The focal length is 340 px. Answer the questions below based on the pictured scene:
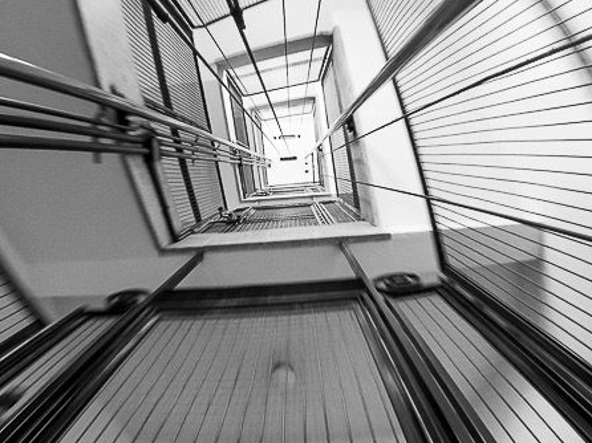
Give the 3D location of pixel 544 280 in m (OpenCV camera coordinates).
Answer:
(1.82, 0.44, 2.47)

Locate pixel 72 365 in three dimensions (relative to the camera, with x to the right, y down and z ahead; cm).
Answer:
(-71, 46, 106)

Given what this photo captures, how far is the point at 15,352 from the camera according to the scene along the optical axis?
3.82 feet

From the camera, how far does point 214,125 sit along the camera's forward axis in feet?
16.7

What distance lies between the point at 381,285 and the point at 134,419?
138 centimetres

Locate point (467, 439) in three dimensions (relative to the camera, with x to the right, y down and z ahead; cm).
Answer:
(42, 53, 81)

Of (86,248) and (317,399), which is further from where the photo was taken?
(86,248)

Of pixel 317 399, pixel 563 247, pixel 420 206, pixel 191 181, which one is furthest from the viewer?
pixel 191 181

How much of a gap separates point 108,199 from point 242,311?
1.50 metres

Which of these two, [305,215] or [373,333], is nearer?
[373,333]

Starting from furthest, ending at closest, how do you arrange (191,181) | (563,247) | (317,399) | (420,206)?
(191,181), (420,206), (563,247), (317,399)

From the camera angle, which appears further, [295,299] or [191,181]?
[191,181]

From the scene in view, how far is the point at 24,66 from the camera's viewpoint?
1.00 meters

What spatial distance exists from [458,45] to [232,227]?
2.51 m

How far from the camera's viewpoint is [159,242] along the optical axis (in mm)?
2570

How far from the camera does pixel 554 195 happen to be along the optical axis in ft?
7.45

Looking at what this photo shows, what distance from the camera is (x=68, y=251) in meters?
2.72

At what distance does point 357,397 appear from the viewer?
1.84 meters

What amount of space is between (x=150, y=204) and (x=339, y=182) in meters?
3.75

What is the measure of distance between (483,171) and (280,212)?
8.30 ft

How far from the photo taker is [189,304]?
5.49ft

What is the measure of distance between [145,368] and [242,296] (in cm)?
54

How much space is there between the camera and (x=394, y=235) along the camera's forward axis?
2619mm
